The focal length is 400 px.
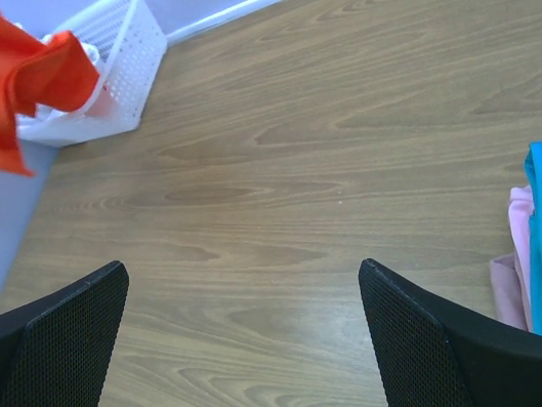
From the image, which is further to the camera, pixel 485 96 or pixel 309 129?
pixel 309 129

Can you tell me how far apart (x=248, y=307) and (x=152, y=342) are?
5.54 inches

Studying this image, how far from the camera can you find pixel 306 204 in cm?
41.8

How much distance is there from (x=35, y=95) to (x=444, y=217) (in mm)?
518

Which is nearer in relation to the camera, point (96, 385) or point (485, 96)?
point (96, 385)

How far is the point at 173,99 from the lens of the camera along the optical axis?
25.51 inches

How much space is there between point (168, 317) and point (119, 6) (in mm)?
561

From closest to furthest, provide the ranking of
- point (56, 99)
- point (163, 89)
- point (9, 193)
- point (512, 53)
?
point (512, 53) → point (56, 99) → point (163, 89) → point (9, 193)

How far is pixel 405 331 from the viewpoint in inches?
4.10

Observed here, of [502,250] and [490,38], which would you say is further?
[490,38]

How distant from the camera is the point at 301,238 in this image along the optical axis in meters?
0.40

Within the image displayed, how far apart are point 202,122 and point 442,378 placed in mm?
535

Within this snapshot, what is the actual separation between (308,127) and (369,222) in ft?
0.47

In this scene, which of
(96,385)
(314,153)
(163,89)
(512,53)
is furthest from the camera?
(163,89)

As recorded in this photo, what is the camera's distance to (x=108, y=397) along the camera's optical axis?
464 millimetres

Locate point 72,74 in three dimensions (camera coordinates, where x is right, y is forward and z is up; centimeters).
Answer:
(-28.1, 55.9, 18.2)

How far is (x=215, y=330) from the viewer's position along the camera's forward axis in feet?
1.37

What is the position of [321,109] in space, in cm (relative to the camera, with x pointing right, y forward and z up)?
(5.6, 46.0, 10.6)

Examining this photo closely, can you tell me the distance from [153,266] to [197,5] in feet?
1.48

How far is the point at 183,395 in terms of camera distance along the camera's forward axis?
1.330 feet

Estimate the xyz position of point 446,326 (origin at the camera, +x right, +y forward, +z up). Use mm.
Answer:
(37, 85, -26)

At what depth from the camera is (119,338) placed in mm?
495

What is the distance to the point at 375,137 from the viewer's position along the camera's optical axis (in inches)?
15.87
